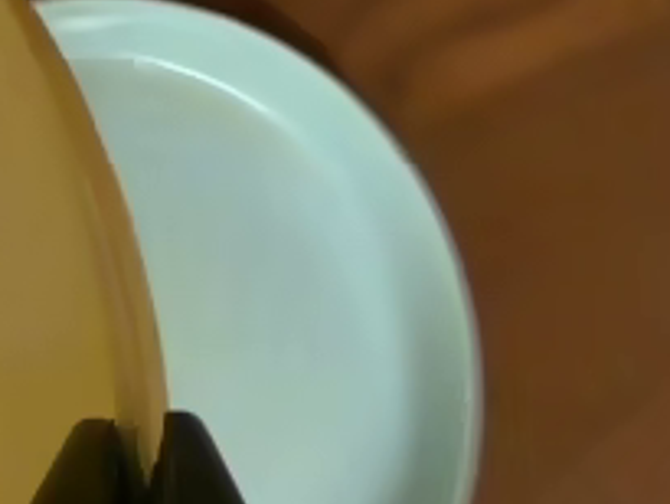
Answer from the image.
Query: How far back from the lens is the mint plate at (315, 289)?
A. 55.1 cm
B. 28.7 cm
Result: B. 28.7 cm
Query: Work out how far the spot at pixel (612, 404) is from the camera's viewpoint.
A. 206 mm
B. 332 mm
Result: B. 332 mm
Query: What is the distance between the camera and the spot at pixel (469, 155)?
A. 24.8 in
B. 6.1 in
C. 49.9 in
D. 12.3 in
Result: D. 12.3 in
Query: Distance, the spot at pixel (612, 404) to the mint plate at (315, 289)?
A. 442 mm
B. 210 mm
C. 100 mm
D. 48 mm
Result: C. 100 mm
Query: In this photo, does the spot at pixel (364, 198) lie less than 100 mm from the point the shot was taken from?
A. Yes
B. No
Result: B. No
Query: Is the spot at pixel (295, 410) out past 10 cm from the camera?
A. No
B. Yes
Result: B. Yes
